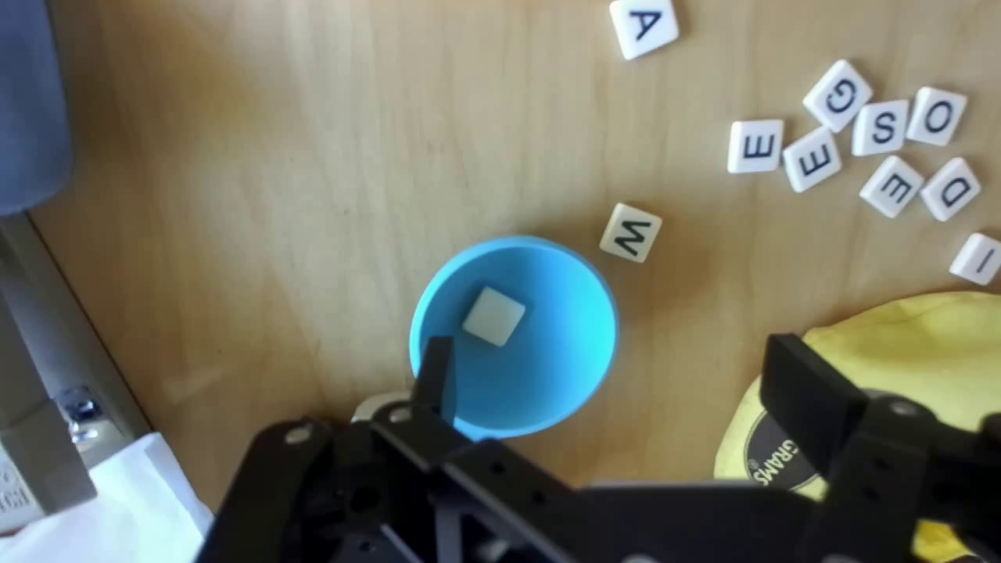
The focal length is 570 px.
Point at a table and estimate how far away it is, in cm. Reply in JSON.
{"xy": [266, 188], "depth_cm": 19.8}
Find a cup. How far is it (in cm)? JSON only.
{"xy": [547, 344], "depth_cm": 21.7}
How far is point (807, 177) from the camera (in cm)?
21.5
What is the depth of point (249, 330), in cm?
21.5
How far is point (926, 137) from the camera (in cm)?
21.5
